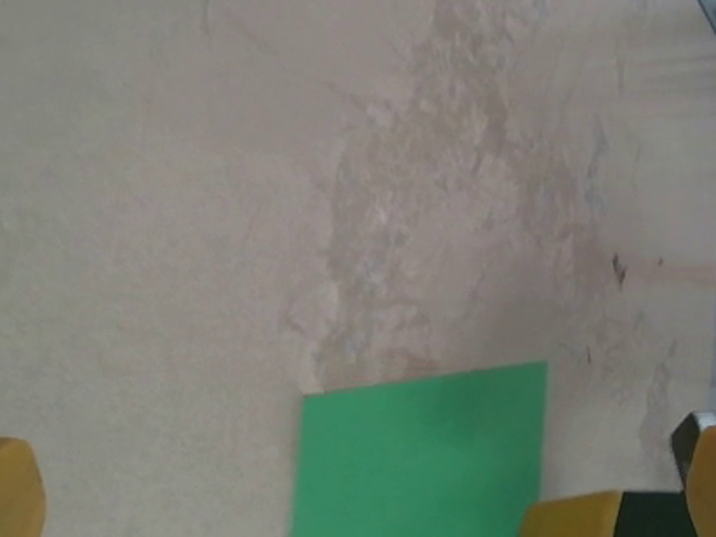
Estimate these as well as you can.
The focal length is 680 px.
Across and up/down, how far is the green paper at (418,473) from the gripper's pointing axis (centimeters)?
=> Aligning the claw with the green paper at (418,473) in the gripper's frame takes 2.5 cm right and 14.1 cm down.
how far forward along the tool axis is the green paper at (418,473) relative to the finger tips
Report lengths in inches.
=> About 5.1 in along the axis.
